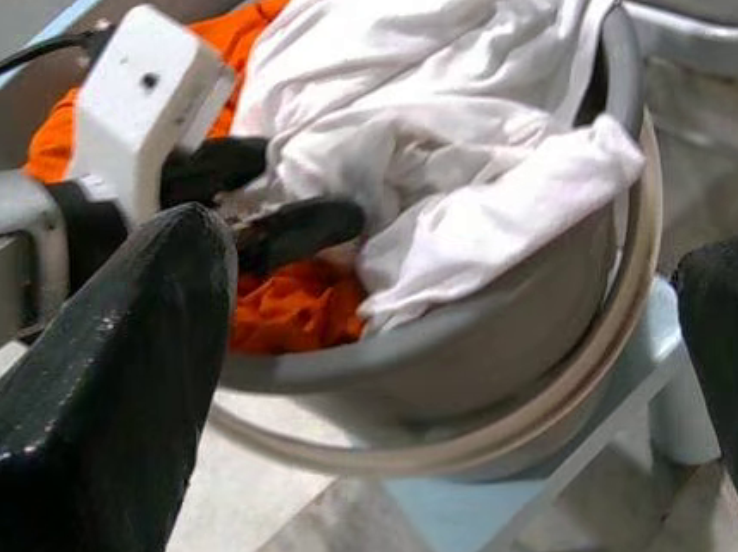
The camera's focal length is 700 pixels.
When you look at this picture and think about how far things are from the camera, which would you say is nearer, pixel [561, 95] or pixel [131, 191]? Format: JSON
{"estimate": "pixel [131, 191]"}
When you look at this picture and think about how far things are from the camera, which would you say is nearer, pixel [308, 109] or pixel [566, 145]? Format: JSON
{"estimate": "pixel [566, 145]"}
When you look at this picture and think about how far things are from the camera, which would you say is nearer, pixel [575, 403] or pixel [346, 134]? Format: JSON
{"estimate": "pixel [346, 134]"}
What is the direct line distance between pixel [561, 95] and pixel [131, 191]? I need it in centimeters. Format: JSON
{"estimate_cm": 22.4}
